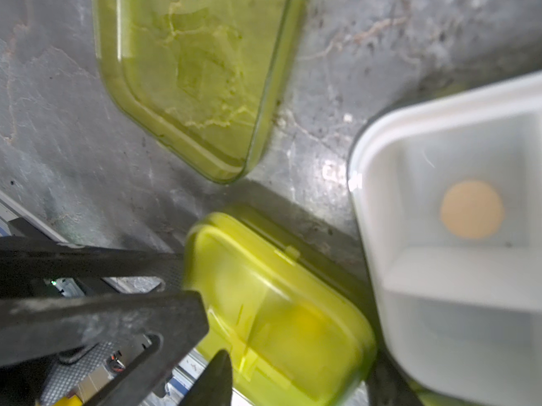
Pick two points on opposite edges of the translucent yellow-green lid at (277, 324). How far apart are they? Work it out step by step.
Physical size ≈ 7.0 cm
Edges: (188, 236), (348, 394)
Apparent size = √((348 - 188)² + (394 - 236)²) = 225 px
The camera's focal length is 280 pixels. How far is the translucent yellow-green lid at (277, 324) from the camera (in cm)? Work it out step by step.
Depth = focal length × physical size / apparent size = 280 × 7.0 / 225 = 8.7 cm
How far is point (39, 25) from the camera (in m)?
0.128
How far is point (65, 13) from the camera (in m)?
0.115
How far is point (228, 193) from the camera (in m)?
0.105
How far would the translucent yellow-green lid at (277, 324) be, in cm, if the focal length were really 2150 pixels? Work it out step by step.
Depth = focal length × physical size / apparent size = 2150 × 7.0 / 225 = 66.9 cm
